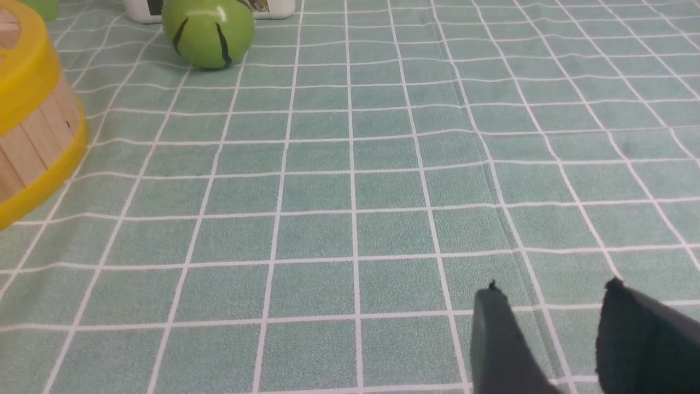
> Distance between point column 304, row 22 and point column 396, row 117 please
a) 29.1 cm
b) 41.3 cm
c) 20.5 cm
c
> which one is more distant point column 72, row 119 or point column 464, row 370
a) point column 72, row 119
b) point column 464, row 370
a
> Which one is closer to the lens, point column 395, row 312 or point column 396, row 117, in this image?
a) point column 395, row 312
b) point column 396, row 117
a
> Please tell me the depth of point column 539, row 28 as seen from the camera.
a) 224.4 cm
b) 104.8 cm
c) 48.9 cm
c
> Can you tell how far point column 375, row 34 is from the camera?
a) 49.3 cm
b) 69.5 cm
a
